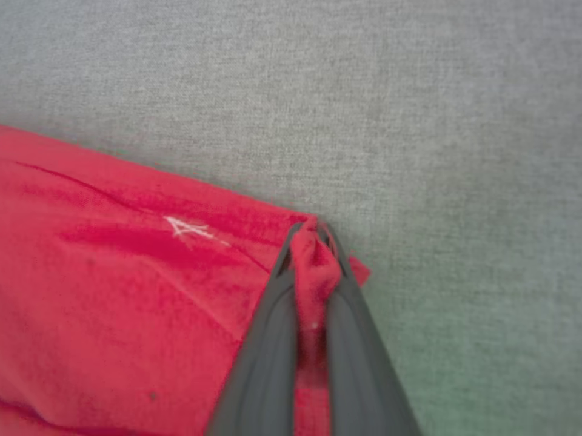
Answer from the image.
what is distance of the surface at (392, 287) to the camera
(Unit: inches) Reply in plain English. The z-distance from the camera to the surface at (392, 287) is 3.9 inches.
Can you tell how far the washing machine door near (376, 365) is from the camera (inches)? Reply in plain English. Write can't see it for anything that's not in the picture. can't see it
